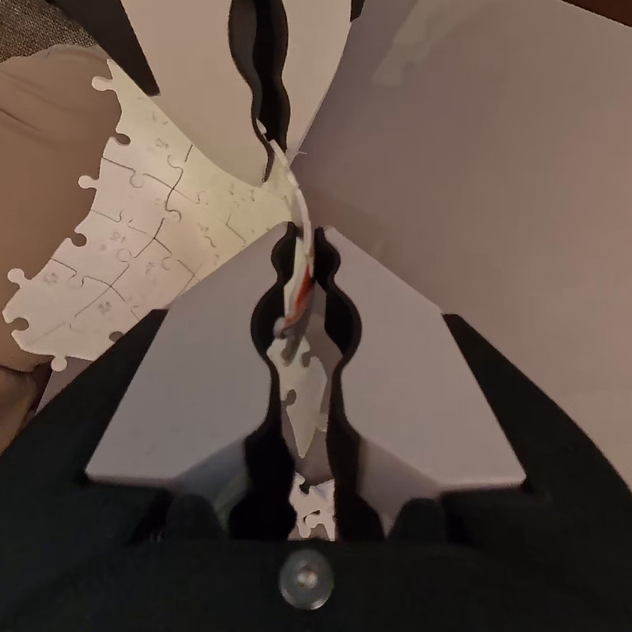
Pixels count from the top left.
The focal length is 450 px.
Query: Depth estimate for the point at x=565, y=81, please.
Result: It's roughly 15 centimetres from the lens.
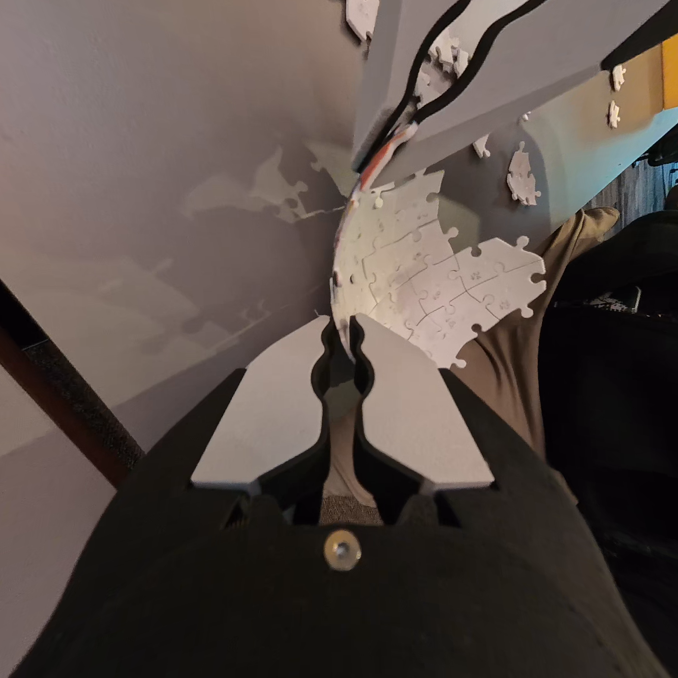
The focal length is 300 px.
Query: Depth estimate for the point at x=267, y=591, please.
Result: It's roughly 4 centimetres from the lens.
